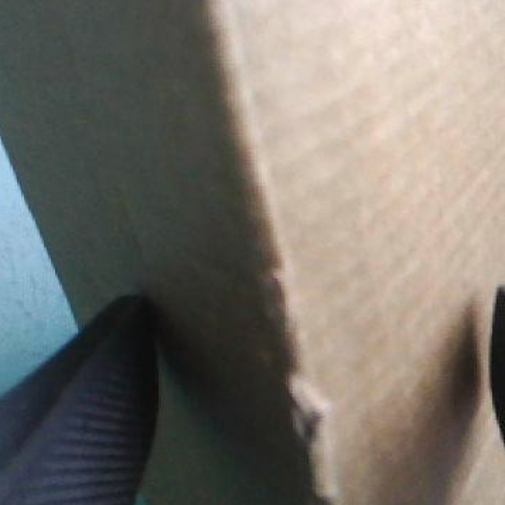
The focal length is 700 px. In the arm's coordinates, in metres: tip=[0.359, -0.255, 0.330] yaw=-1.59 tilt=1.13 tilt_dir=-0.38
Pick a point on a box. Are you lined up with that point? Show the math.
Box: at (282, 82)
Where the gripper would land if lowered straight down: (327, 341)
Offset right in the picture: about -0.038 m
Offset up in the picture: about 0.008 m
Picture right, in the arm's axes = (cos(yaw), sin(yaw)) = (cos(-1.59), sin(-1.59)) = (-0.019, -1.000)
Picture up, in the arm's axes = (-sin(yaw), cos(yaw)) = (1.000, -0.019)
Move = offset right * picture right + offset up * picture up = -0.038 * (-0.019, -1.000) + 0.008 * (1.000, -0.019) = (0.009, 0.038) m
New position = tip + move = (0.359, -0.255) + (0.009, 0.038) = (0.368, -0.217) m
Length of the move = sqrt(0.009^2 + 0.038^2) = 0.039 m
Lined up (within 0.02 m)? 0.039 >= 0.02, so no
